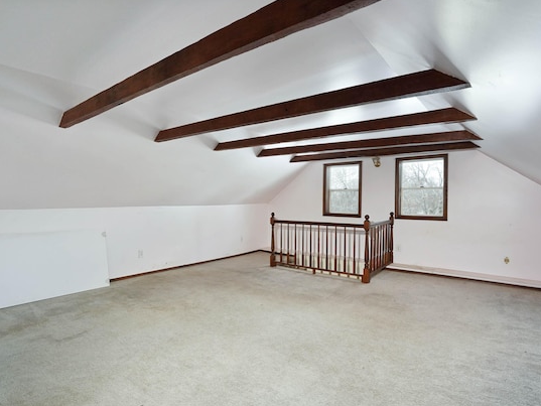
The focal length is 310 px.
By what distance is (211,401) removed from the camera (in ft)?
6.65

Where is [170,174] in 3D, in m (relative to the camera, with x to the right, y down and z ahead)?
(-1.58, -0.45, 4.89)

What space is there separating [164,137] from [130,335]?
2.33 meters

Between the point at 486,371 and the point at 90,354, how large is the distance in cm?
323

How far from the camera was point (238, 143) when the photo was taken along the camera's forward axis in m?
4.61

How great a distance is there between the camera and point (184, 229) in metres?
6.00

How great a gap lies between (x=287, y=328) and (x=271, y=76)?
2447 mm

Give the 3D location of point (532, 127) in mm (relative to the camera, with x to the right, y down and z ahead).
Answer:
(1961, -565, 2298)

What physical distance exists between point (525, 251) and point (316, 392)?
4501 mm

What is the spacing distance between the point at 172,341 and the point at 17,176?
103 inches

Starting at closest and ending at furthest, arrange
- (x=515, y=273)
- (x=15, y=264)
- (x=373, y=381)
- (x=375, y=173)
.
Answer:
(x=373, y=381) < (x=15, y=264) < (x=515, y=273) < (x=375, y=173)

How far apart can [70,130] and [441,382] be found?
4160 mm

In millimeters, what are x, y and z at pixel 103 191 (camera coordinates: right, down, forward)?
(-2426, -159, 4469)

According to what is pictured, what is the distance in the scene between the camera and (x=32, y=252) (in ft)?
13.3

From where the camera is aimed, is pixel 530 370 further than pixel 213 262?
No

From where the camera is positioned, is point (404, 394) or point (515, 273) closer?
point (404, 394)

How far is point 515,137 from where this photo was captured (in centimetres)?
285

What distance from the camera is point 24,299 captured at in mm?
3959

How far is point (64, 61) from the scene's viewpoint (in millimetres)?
2370

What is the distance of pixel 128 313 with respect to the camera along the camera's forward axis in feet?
11.7

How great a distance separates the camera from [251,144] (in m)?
4.45

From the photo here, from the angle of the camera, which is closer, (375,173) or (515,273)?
(515,273)

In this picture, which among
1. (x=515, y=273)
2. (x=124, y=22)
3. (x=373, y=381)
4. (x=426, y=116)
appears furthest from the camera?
(x=515, y=273)
